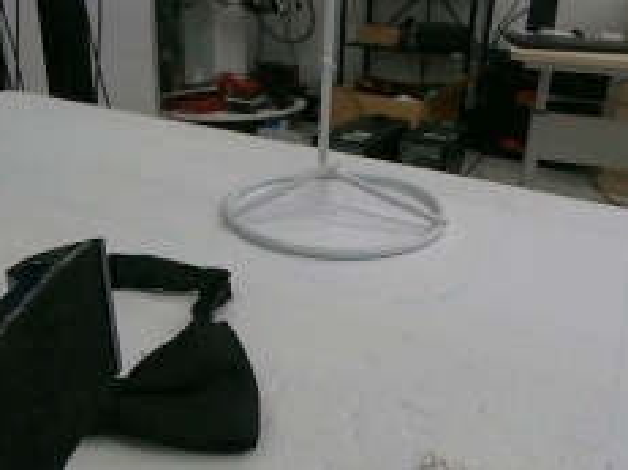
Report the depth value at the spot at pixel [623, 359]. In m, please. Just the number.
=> 0.233
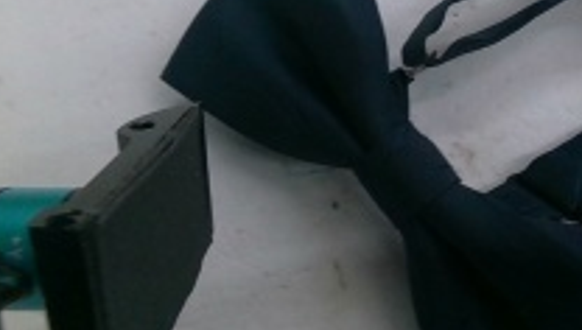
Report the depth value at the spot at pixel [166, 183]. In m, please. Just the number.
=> 0.086
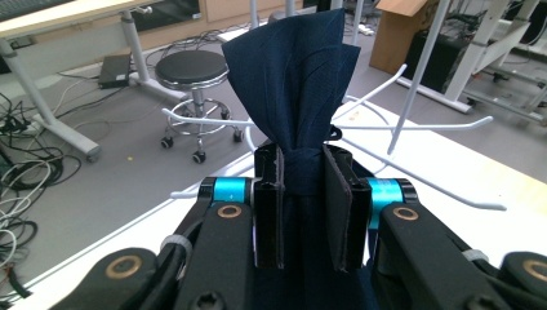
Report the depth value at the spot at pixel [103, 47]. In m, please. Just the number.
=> 1.535
